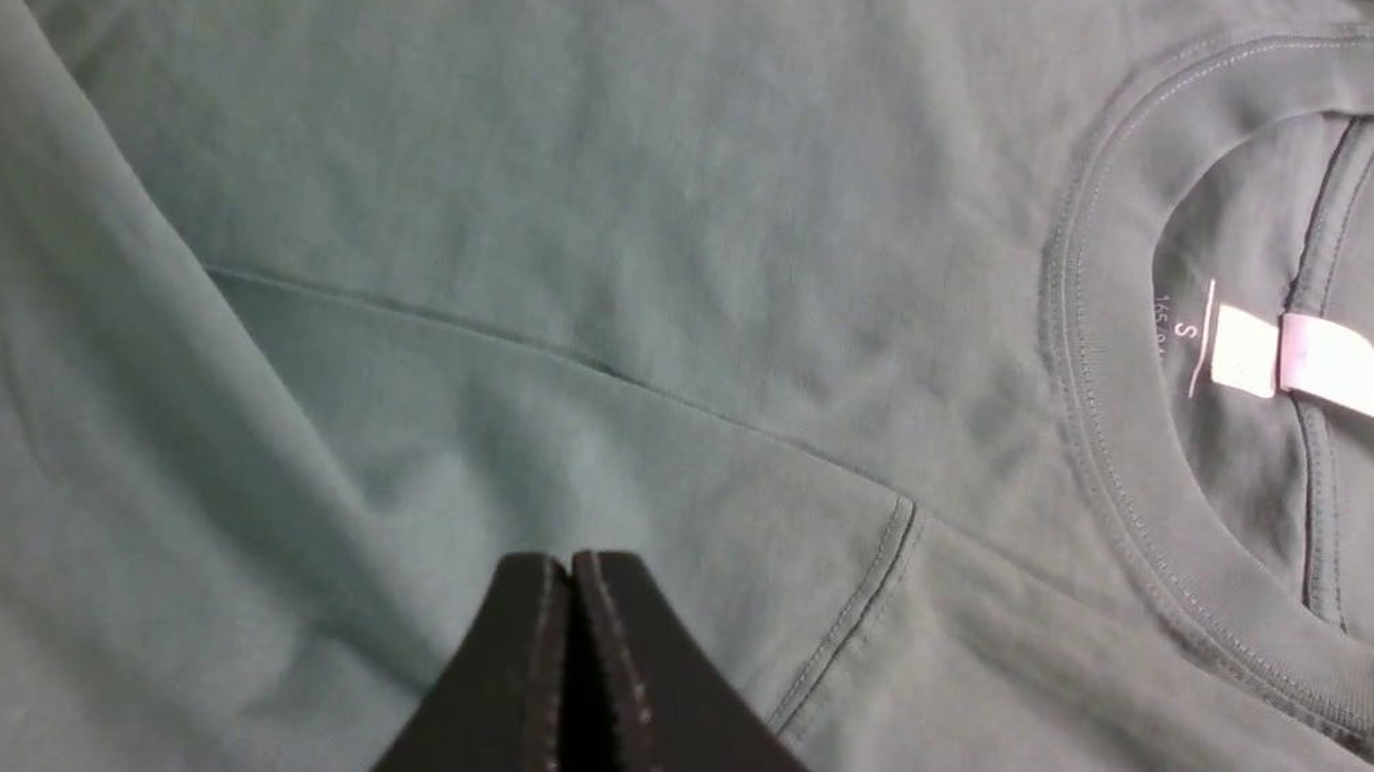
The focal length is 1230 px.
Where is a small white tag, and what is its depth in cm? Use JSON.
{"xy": [1243, 350], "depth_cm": 31.1}
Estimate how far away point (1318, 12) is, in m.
0.34
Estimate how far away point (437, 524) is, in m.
0.27
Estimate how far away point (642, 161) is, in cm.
30.1
